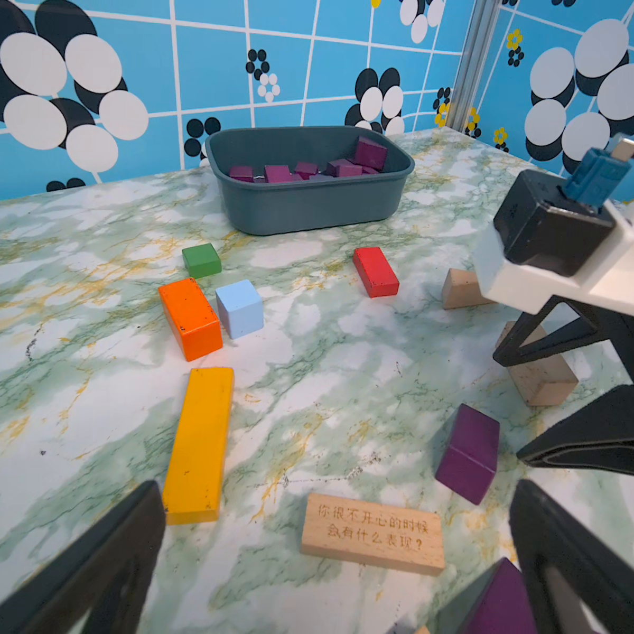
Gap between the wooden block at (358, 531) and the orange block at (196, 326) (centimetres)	13.1
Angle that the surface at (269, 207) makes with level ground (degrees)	80
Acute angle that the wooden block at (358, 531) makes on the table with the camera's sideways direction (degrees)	8
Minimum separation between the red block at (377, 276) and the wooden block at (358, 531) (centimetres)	18.5
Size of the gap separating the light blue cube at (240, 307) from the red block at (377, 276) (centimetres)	10.6
